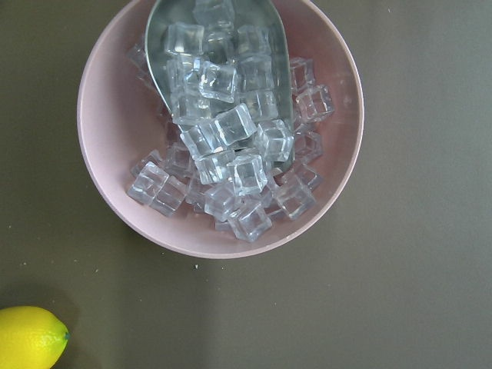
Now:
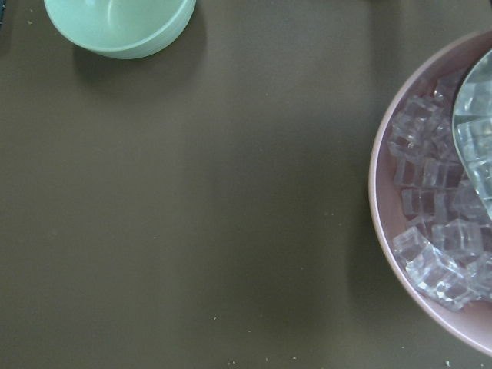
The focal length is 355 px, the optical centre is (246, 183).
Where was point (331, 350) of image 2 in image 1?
[107, 255]
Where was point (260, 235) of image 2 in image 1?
[52, 157]
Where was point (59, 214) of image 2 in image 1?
out of view
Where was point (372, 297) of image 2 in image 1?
hidden
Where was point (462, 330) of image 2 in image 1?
[148, 226]
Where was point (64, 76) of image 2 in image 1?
out of view
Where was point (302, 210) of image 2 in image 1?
hidden
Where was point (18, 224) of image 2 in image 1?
out of view
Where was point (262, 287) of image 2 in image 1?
[52, 202]
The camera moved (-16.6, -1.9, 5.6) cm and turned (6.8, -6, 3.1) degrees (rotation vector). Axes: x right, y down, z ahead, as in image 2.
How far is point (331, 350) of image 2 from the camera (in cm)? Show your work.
Same point in image 1: (107, 255)
Lens distortion: small
Corrected for the turn = (107, 255) rotated by (-6.8, 6, -3.1) degrees = (150, 303)
Parallax in x = 150 - 331 = -181 px
Pixels from centre = 150 - 246 = -96 px
Depth = (focal length · move right - pixels from centre · move ahead) / parallax = (355 · (-16.6) - (-96) · 5.6) / (-181) = (-5893 - (-537.6)) / (-181) = -5355.4 / (-181) = 29.6 cm
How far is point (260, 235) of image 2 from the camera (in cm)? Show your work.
Same point in image 1: (52, 157)
Lens distortion: small
Corrected for the turn = (52, 157) rotated by (-6.8, 6, -3.1) degrees = (98, 208)
Parallax in x = 98 - 260 = -162 px
Pixels from centre = 98 - 246 = -148 px
Depth = (focal length · move right - pixels from centre · move ahead) / parallax = (355 · (-16.6) - (-148) · 5.6) / (-162) = (-5893 - (-828.8)) / (-162) = -5064.2 / (-162) = 31.3 cm
